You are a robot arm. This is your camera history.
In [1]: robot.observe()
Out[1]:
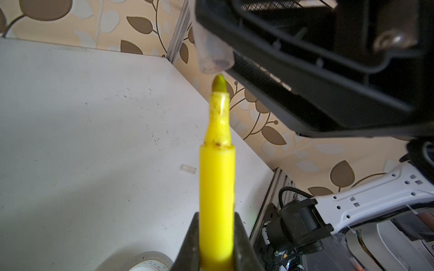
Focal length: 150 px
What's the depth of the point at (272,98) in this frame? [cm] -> 7.6
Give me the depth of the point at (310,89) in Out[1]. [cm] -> 5.7
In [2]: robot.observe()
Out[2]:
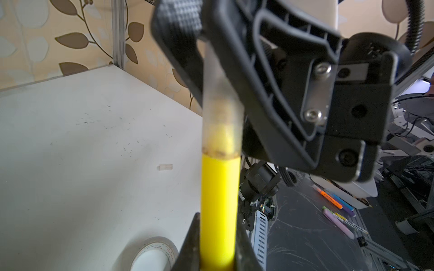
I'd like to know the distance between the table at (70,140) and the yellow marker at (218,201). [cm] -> 52.0
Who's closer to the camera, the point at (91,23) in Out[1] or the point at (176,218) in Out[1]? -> point at (176,218) in Out[1]
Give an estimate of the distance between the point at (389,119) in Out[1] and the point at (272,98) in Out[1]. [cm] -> 4.1
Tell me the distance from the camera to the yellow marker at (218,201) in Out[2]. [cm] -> 5.4
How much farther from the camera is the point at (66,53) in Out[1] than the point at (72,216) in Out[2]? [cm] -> 11.7
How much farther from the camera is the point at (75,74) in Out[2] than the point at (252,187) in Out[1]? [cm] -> 8.8
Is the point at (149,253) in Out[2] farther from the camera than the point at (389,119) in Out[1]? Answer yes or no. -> Yes
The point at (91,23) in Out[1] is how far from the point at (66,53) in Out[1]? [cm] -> 12.9
